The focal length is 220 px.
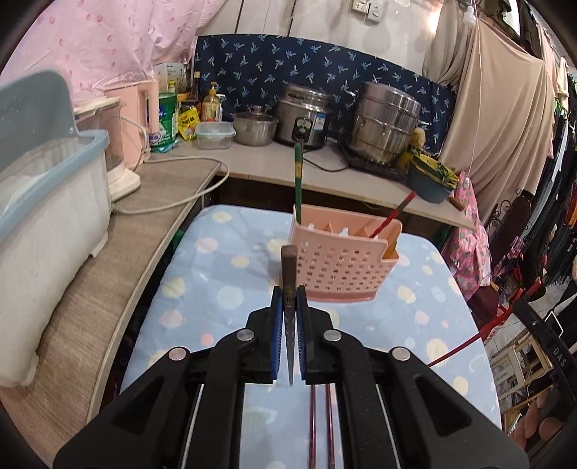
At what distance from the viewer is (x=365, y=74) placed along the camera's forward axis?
2.802 ft

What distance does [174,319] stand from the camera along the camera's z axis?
289mm

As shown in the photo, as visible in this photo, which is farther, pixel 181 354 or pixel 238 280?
pixel 238 280

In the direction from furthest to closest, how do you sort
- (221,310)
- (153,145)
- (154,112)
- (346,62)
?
(346,62) → (153,145) → (154,112) → (221,310)

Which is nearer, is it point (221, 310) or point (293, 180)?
point (221, 310)

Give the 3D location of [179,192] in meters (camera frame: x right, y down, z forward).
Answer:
(-0.239, -0.091, 0.437)

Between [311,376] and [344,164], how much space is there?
2.895 feet

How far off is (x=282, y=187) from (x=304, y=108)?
1.098ft

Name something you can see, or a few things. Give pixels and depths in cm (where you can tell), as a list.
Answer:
- pink perforated utensil holder [343, 260]: 31.4 cm
- rice cooker [303, 115]: 77.9 cm
- red chopstick [392, 214]
- green chopstick [298, 180]
- cable [180, 201]
- white bin [47, 224]

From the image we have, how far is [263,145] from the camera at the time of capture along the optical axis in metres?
0.835

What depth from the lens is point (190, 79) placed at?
0.885m

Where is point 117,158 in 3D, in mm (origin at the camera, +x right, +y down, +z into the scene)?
(-418, -184, 396)

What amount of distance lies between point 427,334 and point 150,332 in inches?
18.95

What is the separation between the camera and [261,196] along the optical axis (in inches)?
30.82

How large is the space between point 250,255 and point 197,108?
75.7 cm

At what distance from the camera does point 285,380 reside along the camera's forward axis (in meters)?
0.254

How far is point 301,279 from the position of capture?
0.344 metres

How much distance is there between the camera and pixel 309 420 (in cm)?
21.1
